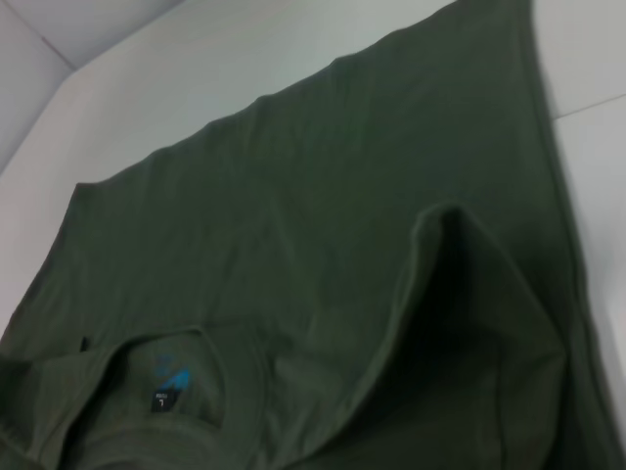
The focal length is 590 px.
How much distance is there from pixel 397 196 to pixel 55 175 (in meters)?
0.601

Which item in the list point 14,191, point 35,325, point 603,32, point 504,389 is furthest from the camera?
point 14,191

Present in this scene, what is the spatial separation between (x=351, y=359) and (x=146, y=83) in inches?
25.60

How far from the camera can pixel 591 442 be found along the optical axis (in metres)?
0.224

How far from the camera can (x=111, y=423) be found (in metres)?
0.394

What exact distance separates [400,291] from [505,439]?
0.099 metres

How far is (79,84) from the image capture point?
1048 mm

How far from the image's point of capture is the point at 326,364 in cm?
31.8

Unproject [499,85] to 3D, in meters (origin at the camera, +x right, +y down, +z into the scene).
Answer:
(0.117, -0.098, 0.386)

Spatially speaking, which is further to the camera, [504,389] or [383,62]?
[383,62]

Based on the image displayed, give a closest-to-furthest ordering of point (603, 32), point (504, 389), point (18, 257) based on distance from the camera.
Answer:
point (504, 389) < point (603, 32) < point (18, 257)

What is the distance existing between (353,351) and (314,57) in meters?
0.351

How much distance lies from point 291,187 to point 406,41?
0.160 meters

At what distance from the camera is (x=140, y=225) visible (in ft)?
1.830

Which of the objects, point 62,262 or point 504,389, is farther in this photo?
point 62,262

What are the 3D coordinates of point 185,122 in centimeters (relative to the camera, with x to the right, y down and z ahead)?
(-14.8, -12.7, 65.9)

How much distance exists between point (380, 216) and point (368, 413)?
131mm

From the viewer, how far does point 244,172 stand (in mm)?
508

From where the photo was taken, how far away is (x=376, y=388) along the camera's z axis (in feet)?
0.950

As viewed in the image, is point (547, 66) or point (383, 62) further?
point (383, 62)

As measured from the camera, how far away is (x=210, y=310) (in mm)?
409

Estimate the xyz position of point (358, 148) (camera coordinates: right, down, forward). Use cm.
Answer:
(2.9, -6.5, 43.2)

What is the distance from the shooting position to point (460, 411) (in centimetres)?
25.8
